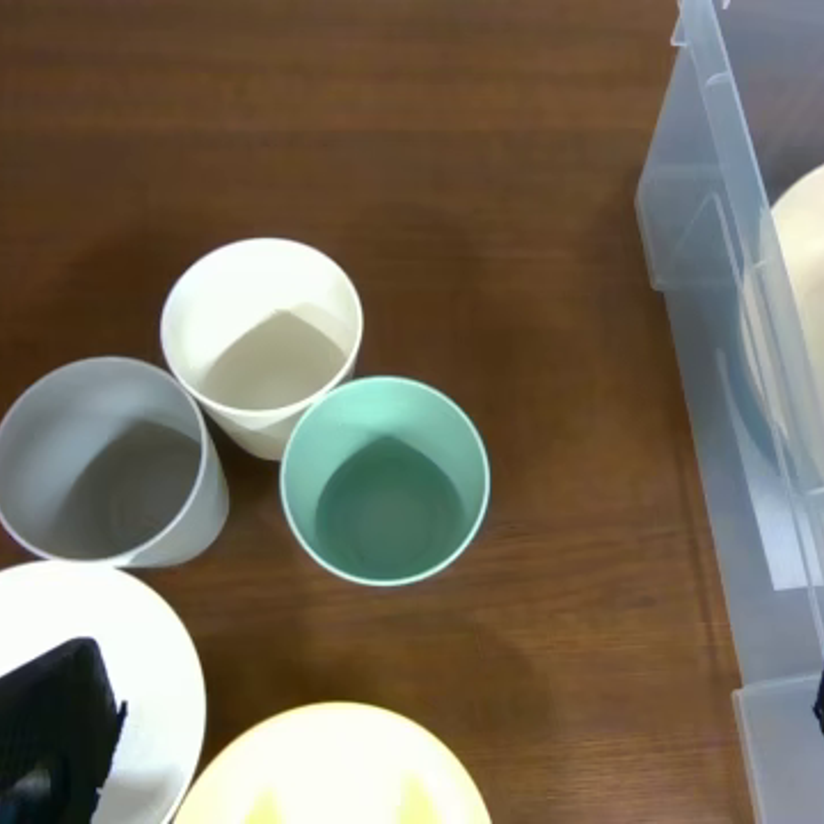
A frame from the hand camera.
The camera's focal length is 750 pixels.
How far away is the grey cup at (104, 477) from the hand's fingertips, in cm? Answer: 28.4 centimeters.
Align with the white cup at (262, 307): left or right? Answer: Left.
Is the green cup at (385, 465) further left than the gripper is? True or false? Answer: True.
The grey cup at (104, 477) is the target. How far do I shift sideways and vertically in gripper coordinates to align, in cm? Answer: 16.4 centimeters left and 9.7 centimeters down.
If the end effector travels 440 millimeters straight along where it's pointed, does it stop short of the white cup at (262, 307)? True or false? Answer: False.
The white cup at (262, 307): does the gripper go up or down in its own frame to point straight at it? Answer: Down.
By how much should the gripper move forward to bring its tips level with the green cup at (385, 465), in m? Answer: 0.232 meters.
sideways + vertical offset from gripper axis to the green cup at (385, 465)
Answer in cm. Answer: 4.1 centimeters left and 10.3 centimeters down.
